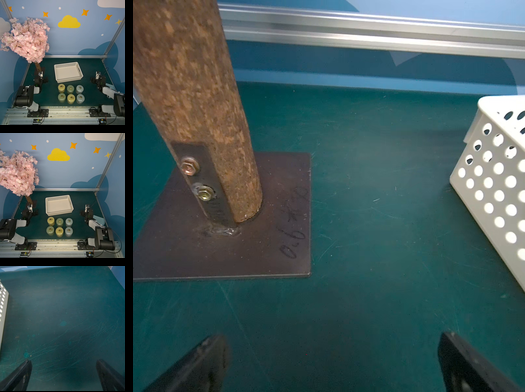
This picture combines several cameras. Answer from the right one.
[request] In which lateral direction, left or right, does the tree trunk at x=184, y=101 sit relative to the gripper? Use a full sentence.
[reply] With the gripper as reference, the tree trunk at x=184, y=101 sits to the left.
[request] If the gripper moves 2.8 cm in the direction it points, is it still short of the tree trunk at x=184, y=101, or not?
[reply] Yep.
